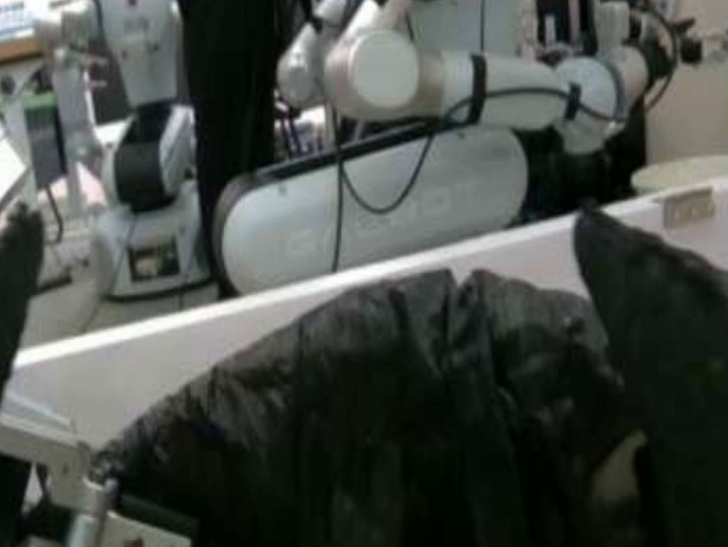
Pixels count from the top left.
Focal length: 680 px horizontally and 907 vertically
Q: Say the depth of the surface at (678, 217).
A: About 587 mm.
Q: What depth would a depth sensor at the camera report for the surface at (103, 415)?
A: About 481 mm.
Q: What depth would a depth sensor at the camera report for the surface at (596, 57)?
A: About 1089 mm.
